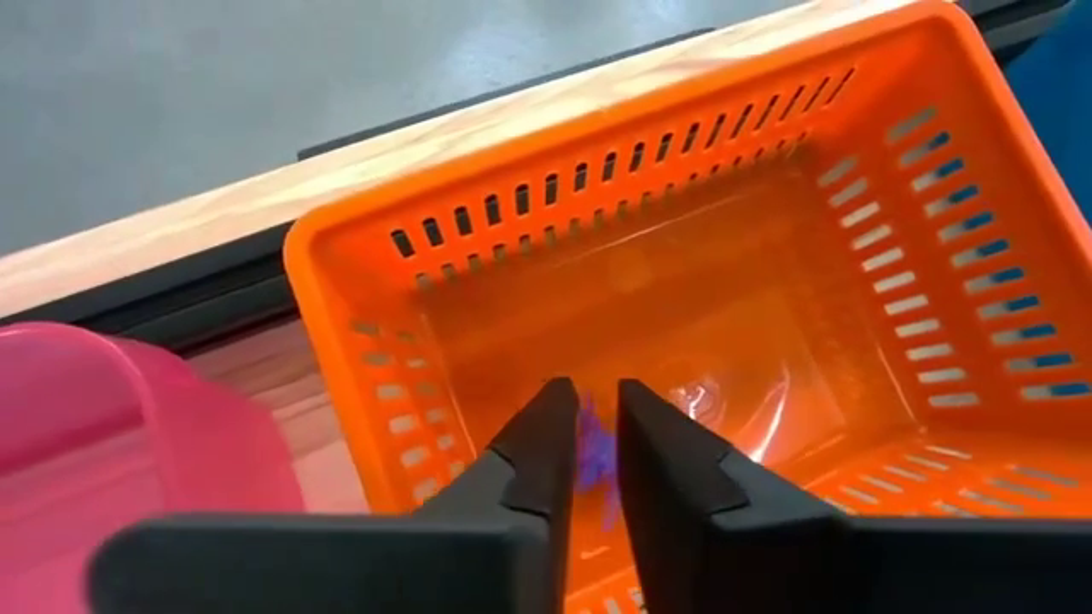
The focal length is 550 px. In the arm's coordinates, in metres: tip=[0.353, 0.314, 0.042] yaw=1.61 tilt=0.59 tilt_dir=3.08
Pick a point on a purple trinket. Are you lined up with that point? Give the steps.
Purple trinket: at (591, 459)
Spot straight below the gripper: (577, 417)
Offset right in the image ≈ 0.004 m
Offset up in the image ≈ -0.011 m
Image right, in the arm's axes = (cos(yaw), sin(yaw)) = (cos(1.61), sin(1.61)) = (-0.039, 0.999)
Image up, in the arm's axes = (-sin(yaw), cos(yaw)) = (-0.999, -0.039)
Move = offset right × image right + offset up × image up = 0.004 × (-0.039, 0.999) + (-0.011) × (-0.999, -0.039) = (0.011, 0.004) m
Goal = tip + move = (0.353, 0.314) + (0.011, 0.004) = (0.364, 0.318) m
Distance to move = √(0.011² + 0.004²) = 0.012 m
Lined up (within 0.02 m)? 0.012 < 0.02, so yes
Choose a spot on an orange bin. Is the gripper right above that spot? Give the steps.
Orange bin: at (888, 324)
Spot straight below the gripper: (577, 417)
Offset right in the image ≈ 0.089 m
Offset up in the image ≈ 0.026 m
Image right, in the arm's axes = (cos(yaw), sin(yaw)) = (cos(1.61), sin(1.61)) = (-0.039, 0.999)
Image up, in the arm's axes = (-sin(yaw), cos(yaw)) = (-0.999, -0.039)
Move = offset right × image right + offset up × image up = 0.089 × (-0.039, 0.999) + 0.026 × (-0.999, -0.039) = (-0.029, 0.088) m
Goal = tip + move = (0.353, 0.314) + (-0.029, 0.088) = (0.324, 0.402) m
Distance to move = √((-0.029)² + 0.088²) = 0.093 m
Lined up (within 0.02 m)? 0.093 ≥ 0.02, so no
